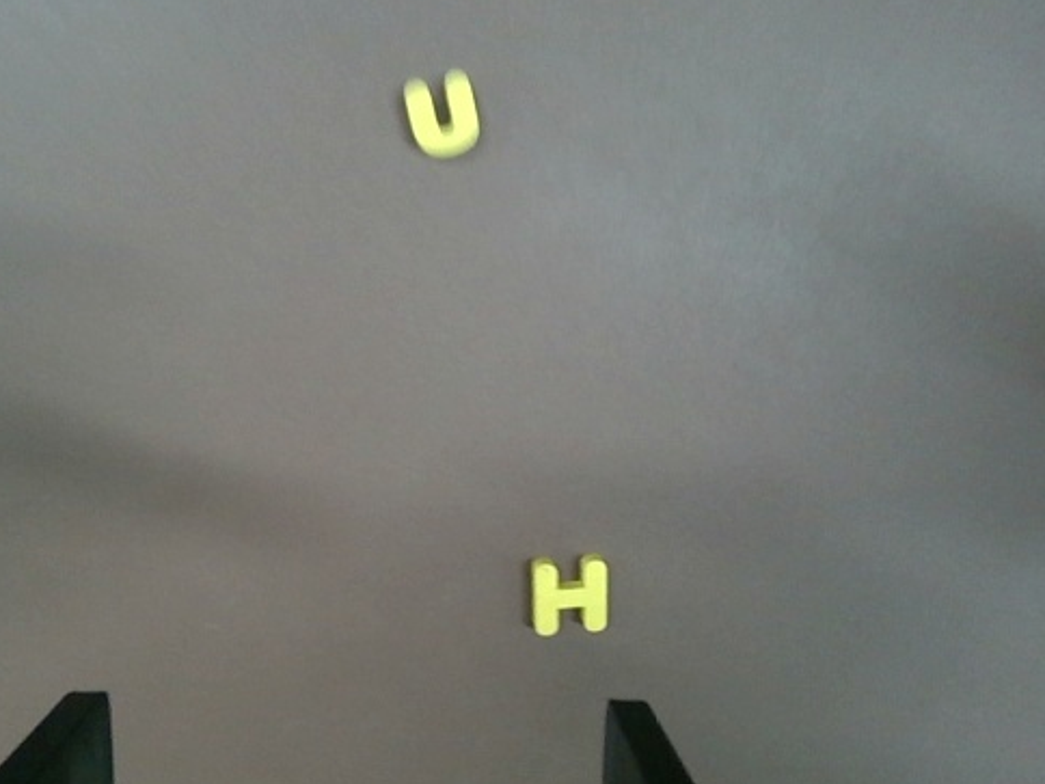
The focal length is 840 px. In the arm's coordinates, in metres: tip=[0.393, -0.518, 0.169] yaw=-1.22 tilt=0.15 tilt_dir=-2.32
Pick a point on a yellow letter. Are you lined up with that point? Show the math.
Yellow letter: pixel (441, 143)
Where the gripper would land: (356, 487)
Error right in the image ≈ 0.034 m
Error up in the image ≈ 0.128 m
Image right, in the arm's axes = (cos(yaw), sin(yaw)) = (cos(-1.22), sin(-1.22)) = (0.344, -0.939)
Image up, in the arm's axes = (-sin(yaw), cos(yaw)) = (0.939, 0.344)
Move = error right · image right + error up · image up = 0.034 · (0.344, -0.939) + 0.128 · (0.939, 0.344) = (0.132, 0.012) m
Target = tip + move = (0.393, -0.518) + (0.132, 0.012) = (0.525, -0.506) m
Length of the move = √(0.132² + 0.012²) = 0.133 m
Lined up (within 0.02 m)? 0.133 ≥ 0.02, so no
